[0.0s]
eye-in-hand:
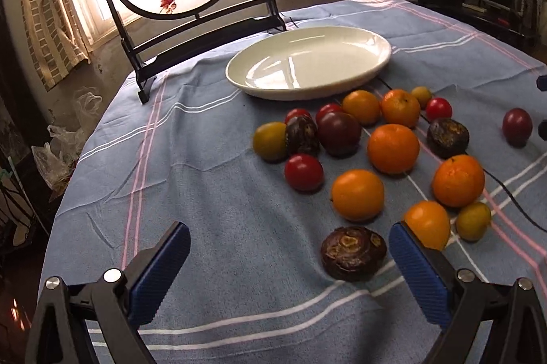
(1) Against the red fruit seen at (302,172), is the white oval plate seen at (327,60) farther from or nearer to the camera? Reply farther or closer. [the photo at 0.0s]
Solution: farther
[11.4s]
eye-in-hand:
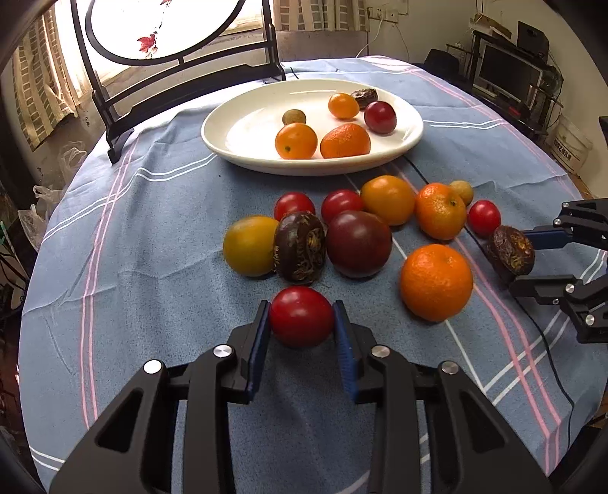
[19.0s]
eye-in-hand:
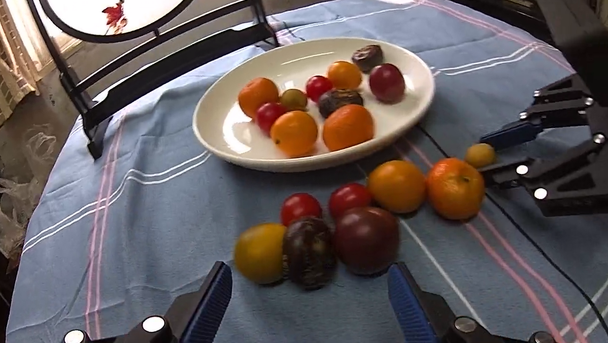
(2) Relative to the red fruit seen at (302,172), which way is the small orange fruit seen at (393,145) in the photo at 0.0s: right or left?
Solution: right
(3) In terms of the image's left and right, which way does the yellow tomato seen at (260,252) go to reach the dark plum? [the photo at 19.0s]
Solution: right
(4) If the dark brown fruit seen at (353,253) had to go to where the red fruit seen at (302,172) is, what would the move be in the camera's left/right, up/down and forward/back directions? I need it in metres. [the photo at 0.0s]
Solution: left: 0.028 m; up: 0.045 m; forward: 0.060 m
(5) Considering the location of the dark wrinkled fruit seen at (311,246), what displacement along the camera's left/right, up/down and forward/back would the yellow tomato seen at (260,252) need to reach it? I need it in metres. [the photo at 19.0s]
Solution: right: 0.030 m; up: 0.005 m; back: 0.006 m
